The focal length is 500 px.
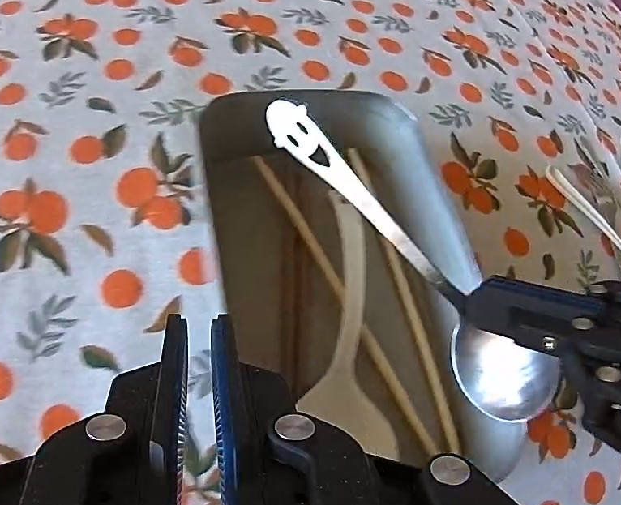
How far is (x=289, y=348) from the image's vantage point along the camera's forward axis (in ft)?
0.812

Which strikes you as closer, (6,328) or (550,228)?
(6,328)

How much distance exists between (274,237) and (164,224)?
0.060 meters

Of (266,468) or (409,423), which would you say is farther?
(409,423)

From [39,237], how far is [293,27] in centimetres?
25.6

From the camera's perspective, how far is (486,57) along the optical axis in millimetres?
421

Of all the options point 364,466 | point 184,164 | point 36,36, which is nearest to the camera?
point 364,466

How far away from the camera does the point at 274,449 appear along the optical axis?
0.264ft

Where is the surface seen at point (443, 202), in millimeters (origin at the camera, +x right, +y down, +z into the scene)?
(69, -24, 250)

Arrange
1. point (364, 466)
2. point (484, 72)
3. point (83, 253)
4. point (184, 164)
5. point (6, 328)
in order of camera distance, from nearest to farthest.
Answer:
point (364, 466), point (6, 328), point (83, 253), point (184, 164), point (484, 72)

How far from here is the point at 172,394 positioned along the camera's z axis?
0.091 m

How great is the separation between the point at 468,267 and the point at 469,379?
5.9 cm

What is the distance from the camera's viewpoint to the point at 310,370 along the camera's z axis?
0.246 meters

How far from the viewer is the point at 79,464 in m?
0.068

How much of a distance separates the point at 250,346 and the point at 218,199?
0.086 metres

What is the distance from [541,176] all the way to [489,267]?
11.0 centimetres

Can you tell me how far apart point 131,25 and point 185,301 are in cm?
22.8

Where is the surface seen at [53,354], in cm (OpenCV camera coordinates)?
(-12.1, 5.2, 21.4)

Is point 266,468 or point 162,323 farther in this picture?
point 162,323

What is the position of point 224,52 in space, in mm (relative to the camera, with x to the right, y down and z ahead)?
(-59, -146, 340)

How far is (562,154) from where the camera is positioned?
0.381 m

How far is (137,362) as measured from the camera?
8.84 inches

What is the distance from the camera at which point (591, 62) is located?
486mm
